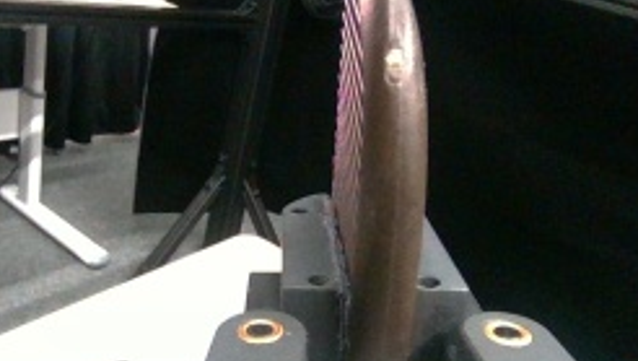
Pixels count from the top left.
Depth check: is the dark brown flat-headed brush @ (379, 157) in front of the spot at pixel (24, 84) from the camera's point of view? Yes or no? Yes
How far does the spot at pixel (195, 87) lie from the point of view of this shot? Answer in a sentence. The spot at pixel (195, 87) sits 1.52 m from the camera.
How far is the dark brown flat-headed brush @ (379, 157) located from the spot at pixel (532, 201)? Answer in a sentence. The vector from the dark brown flat-headed brush @ (379, 157) to the spot at pixel (532, 201) has a length of 1.31 m.
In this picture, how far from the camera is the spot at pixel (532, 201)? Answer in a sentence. Along the camera's viewing axis, the spot at pixel (532, 201) is 1.29 m out.
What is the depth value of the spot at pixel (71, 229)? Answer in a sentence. Seen from the camera, the spot at pixel (71, 229) lies at a depth of 1.62 m.
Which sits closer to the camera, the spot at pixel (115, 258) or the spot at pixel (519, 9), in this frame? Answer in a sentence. Between the spot at pixel (115, 258) and the spot at pixel (519, 9), the lens is nearest to the spot at pixel (519, 9).
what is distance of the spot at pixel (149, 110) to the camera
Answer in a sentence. Looking through the camera, the spot at pixel (149, 110) is about 1.54 m away.
